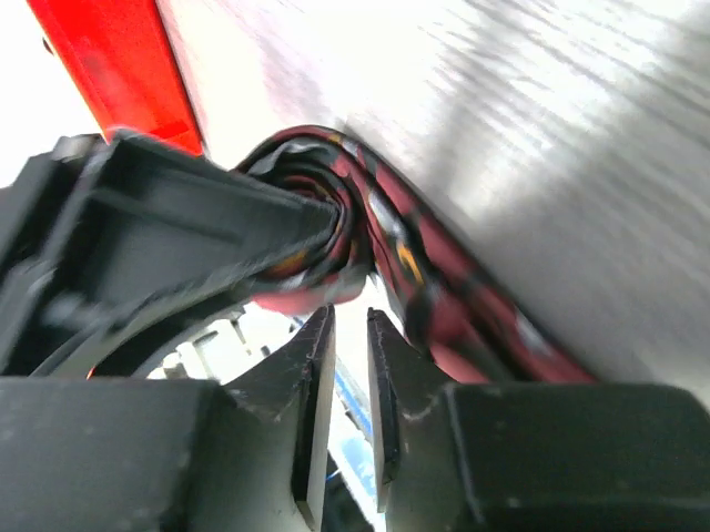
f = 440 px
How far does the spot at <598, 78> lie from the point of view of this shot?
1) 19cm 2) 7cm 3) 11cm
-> 2
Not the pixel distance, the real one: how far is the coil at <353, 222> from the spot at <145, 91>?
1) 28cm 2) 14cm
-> 1
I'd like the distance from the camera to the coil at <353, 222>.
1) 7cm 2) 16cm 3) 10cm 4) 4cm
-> 2
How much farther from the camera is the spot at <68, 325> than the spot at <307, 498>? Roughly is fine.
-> 5cm
